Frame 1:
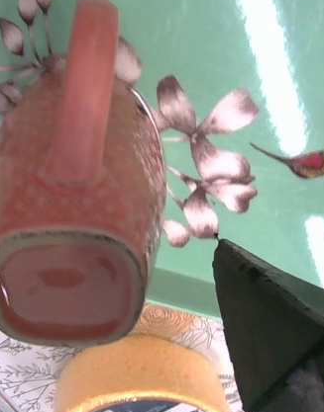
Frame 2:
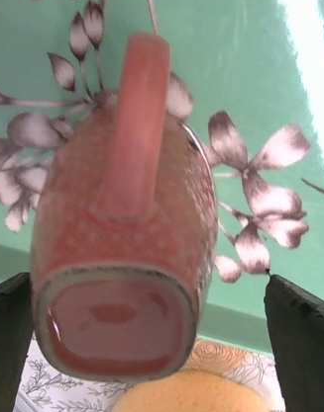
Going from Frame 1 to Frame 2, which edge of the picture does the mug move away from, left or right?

Left

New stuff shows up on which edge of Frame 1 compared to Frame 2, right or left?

Right

